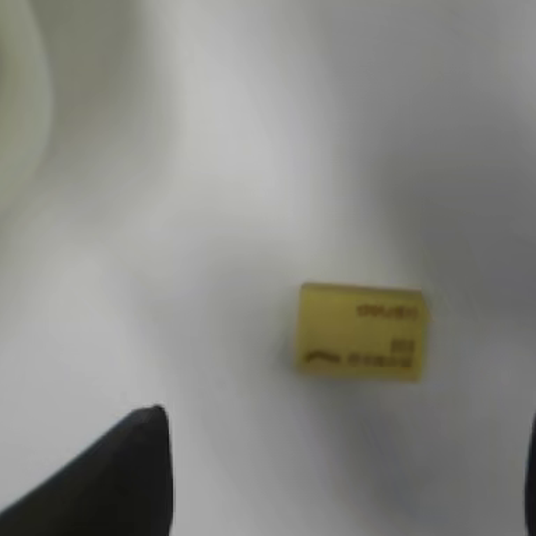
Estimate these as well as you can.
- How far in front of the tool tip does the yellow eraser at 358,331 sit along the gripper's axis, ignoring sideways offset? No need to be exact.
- That'd be 2 in.
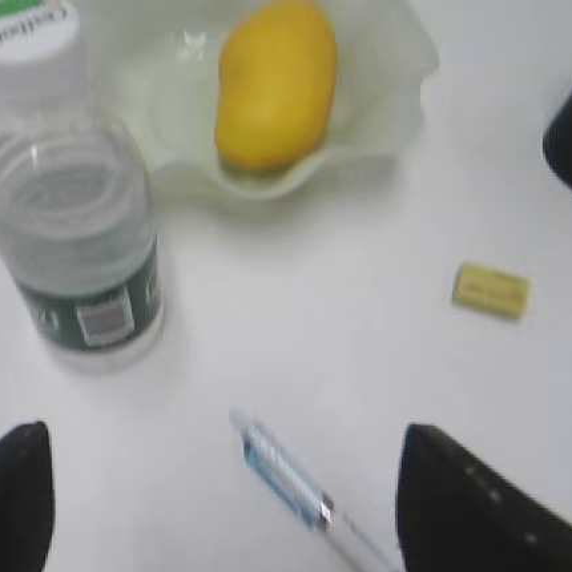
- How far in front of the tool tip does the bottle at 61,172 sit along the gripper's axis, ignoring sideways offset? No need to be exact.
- That'd be 4 in.
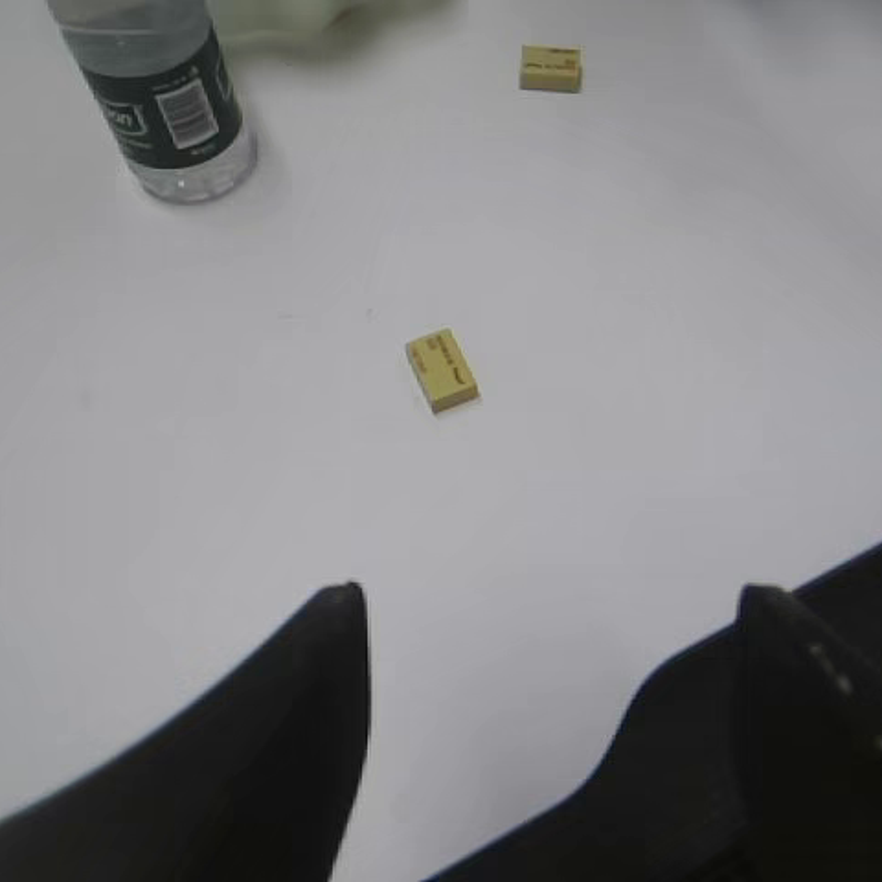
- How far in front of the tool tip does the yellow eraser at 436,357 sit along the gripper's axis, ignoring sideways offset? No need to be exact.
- That'd be 10 in.
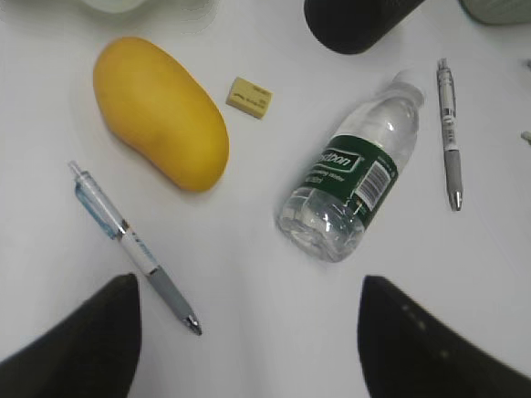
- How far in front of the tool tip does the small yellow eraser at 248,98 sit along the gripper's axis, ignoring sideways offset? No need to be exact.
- That'd be 10 in.
